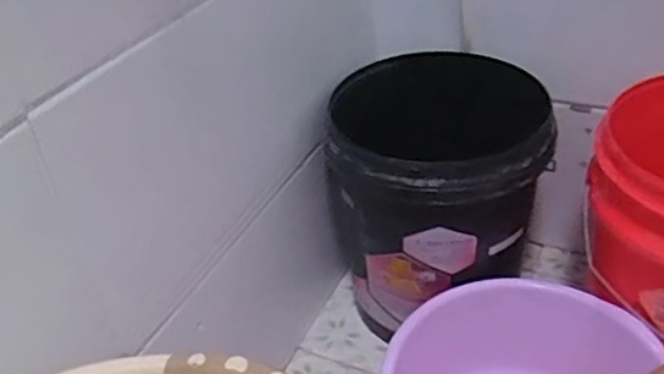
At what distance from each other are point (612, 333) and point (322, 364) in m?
0.433

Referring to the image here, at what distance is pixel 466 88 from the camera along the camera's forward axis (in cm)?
104.1

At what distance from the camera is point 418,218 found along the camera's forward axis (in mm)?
900

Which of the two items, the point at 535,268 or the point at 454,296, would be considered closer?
the point at 454,296

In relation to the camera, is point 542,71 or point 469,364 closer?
point 469,364

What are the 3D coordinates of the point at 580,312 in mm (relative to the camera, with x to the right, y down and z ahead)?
(333, 168, 930)

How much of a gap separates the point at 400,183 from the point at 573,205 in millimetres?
478

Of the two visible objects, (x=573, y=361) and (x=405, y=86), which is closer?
(x=573, y=361)

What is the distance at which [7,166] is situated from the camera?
1004 mm

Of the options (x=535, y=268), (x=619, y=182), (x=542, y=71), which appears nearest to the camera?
(x=619, y=182)

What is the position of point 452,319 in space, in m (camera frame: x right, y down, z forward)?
(0.169, 0.186, 0.976)

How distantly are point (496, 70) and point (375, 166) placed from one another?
287 mm

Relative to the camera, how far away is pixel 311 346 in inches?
44.41

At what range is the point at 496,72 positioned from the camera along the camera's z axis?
1035mm

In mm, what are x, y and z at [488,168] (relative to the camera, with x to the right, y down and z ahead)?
(194, -23, 858)

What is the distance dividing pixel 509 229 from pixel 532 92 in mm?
206

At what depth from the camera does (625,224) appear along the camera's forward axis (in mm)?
828

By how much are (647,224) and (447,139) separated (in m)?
0.336

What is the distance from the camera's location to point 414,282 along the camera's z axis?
1.000 m

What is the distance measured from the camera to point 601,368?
0.938m

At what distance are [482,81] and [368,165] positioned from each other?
269 millimetres

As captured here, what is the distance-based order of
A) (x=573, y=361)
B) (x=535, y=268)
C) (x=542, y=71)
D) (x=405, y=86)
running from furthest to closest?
(x=542, y=71) → (x=535, y=268) → (x=405, y=86) → (x=573, y=361)

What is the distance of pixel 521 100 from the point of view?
3.294 feet
